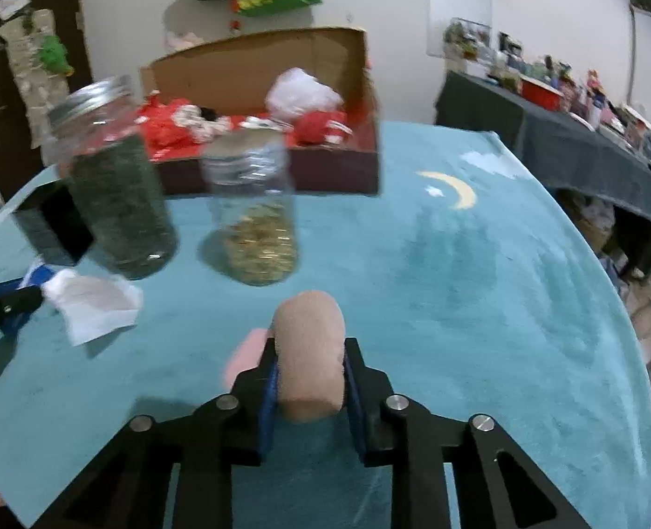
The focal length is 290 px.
point (395, 495) depth - 4.8 centimeters
point (544, 217) distance from lens - 21.0 centimeters
camera proximity point (175, 111) vs point (467, 267) - Point (467, 267)
distance from camera to point (520, 276) - 16.0 centimeters
farther one between point (232, 107) and point (307, 241) - Point (232, 107)
point (467, 267) to point (175, 111) dist - 39.6 centimeters
estimated 3D distance, point (395, 495) to point (544, 217) - 26.8 centimeters
